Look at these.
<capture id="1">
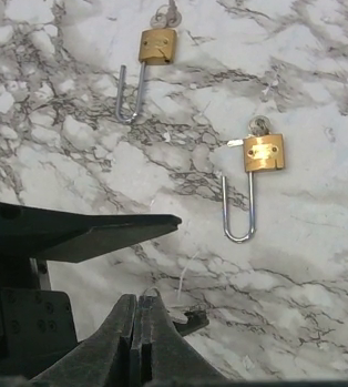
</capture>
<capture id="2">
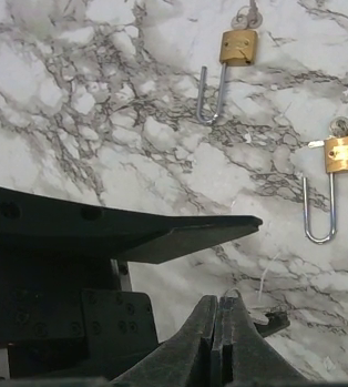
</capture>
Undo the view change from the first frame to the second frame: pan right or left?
right

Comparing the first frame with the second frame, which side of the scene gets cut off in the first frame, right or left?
left

